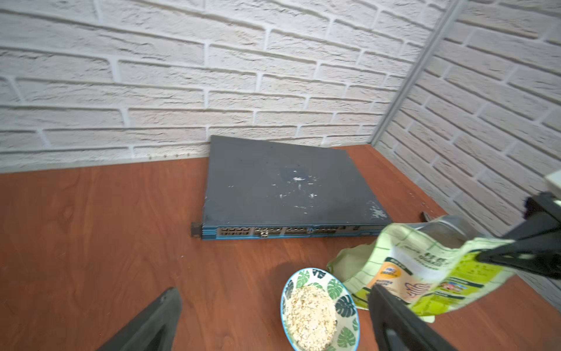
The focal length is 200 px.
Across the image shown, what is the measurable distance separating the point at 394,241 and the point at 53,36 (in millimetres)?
587

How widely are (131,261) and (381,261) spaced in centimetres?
39.3

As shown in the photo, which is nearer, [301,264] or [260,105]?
[301,264]

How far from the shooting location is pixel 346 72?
0.602 metres

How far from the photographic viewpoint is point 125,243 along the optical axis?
13.59 inches

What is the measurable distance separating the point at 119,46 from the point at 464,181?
0.935 metres

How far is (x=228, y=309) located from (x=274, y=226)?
15.1cm

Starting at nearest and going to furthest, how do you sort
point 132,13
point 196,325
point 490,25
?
point 196,325 → point 132,13 → point 490,25

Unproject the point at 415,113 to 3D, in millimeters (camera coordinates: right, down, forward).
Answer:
(503, -228, 709)

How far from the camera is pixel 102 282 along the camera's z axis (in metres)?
0.300

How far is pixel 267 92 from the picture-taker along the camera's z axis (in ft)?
1.773

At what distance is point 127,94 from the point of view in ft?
1.327

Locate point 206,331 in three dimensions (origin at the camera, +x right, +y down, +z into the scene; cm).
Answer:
(-10.2, 20.6, 28.8)

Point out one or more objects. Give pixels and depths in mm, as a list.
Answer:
- light green pouch [424, 270]: 250 mm
- breakfast bowl [341, 293]: 323 mm

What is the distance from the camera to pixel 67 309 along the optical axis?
269 mm

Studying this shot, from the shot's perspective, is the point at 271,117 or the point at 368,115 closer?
the point at 271,117

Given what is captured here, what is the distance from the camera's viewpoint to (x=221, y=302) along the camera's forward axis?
1.043 ft

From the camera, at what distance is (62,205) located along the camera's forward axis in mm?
366
